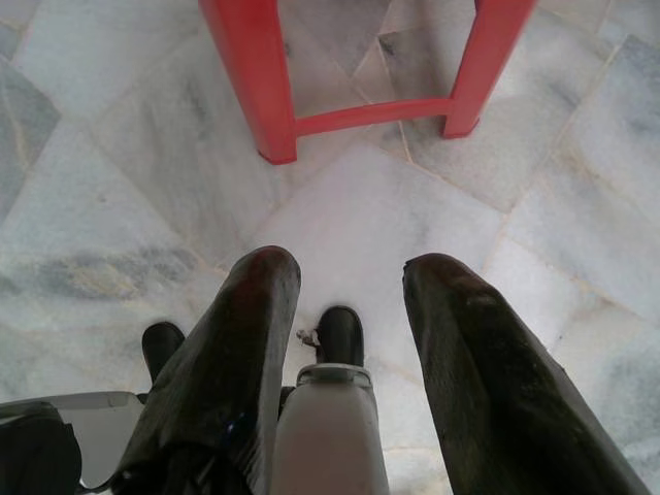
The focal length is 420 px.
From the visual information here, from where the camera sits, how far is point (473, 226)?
64.7cm

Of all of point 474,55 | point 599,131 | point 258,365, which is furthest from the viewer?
point 599,131

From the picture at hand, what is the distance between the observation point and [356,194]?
0.655 meters

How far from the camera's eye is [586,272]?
64.1 centimetres

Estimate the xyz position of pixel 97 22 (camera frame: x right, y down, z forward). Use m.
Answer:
(-0.380, -0.371, 0.687)

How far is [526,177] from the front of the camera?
646 millimetres

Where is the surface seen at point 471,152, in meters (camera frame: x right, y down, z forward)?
(0.229, -0.146, 0.649)

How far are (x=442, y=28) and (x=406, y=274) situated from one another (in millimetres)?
678

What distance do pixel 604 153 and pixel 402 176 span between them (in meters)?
0.320

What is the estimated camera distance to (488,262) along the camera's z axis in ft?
2.118

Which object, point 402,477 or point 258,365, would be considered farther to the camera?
point 402,477

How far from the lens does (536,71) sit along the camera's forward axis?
2.132ft

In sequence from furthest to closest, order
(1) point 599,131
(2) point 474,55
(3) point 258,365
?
(1) point 599,131 → (2) point 474,55 → (3) point 258,365

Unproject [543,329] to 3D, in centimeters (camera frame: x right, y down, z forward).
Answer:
(34.0, 13.1, 64.2)

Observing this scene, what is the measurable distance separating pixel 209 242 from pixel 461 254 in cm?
39.9

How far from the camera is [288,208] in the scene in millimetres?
661

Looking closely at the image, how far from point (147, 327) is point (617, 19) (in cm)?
89.3

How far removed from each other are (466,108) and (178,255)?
1.583 feet

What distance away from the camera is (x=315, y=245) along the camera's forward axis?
657 mm

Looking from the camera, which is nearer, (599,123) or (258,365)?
(258,365)

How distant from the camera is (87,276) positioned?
2.234 ft

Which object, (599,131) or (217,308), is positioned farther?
(599,131)

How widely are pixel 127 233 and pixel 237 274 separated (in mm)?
670
